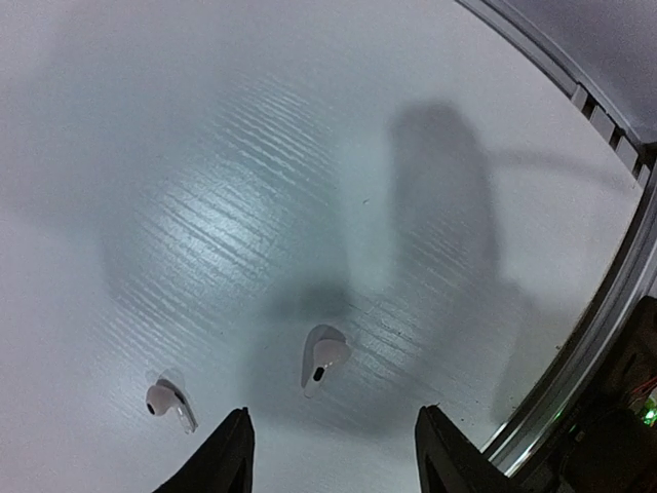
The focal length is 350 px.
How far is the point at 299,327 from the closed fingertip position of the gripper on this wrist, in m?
0.06

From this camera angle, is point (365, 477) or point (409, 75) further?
point (365, 477)

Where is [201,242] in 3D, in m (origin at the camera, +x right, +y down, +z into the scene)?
(-0.056, -0.001, 0.146)

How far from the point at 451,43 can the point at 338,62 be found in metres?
0.06

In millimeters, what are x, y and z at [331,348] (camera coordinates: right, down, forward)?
(0, 45, 148)

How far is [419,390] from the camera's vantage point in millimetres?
161

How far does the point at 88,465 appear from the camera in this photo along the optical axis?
16.1 centimetres

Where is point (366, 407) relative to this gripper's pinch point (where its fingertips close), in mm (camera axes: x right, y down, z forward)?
(17, 27, 67)

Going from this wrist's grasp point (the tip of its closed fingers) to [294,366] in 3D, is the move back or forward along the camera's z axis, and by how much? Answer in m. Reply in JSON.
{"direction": "forward", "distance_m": 0.062}

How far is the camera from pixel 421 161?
0.479ft

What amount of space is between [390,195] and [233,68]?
0.293ft

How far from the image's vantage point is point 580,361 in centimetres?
16.5

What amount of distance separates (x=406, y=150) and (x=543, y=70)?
0.324ft

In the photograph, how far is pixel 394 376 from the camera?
0.521ft

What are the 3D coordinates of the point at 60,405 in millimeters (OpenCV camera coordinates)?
(-165, 98, 154)

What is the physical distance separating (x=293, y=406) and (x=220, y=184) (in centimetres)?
11.0

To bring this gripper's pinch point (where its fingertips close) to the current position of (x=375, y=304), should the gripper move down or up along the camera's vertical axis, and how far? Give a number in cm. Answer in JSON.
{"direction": "up", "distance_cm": 2.6}

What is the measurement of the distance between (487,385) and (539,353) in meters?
0.04

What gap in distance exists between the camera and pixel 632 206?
0.15 m

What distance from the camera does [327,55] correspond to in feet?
0.45

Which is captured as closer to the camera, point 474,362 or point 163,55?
point 163,55

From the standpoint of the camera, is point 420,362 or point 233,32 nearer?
point 233,32

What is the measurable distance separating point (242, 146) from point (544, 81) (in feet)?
0.50

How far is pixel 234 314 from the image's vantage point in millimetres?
151

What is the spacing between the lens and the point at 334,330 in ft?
0.51
